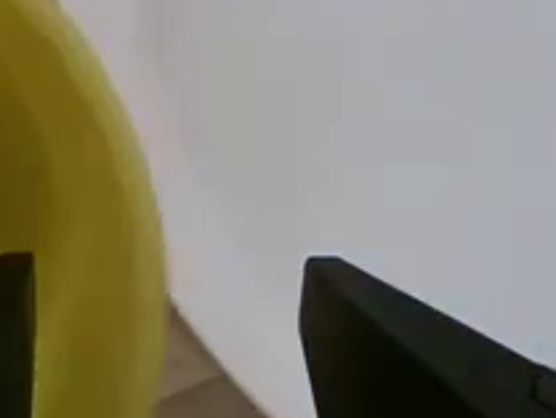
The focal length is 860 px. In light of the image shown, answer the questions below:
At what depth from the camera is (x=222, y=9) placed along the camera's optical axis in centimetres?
18.3

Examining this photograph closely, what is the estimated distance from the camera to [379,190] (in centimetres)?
19.9

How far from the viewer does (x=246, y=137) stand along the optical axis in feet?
0.615

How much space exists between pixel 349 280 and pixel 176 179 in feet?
0.285

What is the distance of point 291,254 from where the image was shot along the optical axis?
0.634ft

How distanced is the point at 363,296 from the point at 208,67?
0.098 m

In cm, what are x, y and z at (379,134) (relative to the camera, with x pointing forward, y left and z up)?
(19.8, -2.1, 1.7)

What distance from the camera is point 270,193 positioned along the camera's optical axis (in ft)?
0.625

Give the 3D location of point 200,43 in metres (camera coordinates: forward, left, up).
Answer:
(0.182, 0.017, 0.035)

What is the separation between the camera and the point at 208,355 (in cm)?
18.9

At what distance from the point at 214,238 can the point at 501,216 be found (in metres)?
0.067

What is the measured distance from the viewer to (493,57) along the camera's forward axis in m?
0.205

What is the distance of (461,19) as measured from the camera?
0.661 feet

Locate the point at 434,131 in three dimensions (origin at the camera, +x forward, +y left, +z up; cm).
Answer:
(20.2, -3.4, 1.7)

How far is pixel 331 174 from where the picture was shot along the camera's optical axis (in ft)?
0.639
